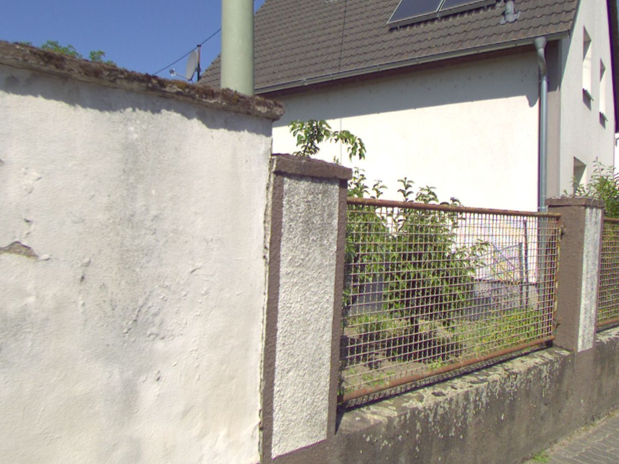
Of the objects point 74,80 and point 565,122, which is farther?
point 565,122

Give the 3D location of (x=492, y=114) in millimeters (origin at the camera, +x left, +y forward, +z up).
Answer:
(-3260, 9891, 2016)

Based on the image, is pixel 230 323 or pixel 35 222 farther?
pixel 230 323

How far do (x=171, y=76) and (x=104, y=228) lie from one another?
47 cm

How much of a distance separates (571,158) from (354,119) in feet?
13.6

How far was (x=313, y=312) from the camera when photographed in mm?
9436

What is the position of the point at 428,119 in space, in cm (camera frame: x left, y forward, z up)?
(-228, 1052, 208)

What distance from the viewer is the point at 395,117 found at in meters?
10.9

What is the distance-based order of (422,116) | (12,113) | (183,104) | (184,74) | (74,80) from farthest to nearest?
(422,116)
(184,74)
(183,104)
(74,80)
(12,113)

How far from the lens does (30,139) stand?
1.31m

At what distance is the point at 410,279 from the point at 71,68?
18.8ft

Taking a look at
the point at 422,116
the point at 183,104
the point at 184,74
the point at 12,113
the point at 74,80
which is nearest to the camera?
the point at 12,113

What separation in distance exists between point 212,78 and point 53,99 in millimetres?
470

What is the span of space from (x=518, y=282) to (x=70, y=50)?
3.05 meters

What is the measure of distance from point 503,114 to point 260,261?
5877mm

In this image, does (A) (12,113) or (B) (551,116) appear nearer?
(A) (12,113)

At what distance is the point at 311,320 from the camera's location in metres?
9.31

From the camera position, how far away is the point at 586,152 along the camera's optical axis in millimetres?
11336

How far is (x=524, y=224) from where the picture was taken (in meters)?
3.63

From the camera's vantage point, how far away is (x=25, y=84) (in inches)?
55.3

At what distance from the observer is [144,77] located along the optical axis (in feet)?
5.32

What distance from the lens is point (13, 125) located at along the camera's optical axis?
1.29 m

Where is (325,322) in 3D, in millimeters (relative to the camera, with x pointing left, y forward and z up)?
(-279, 9498, -1526)
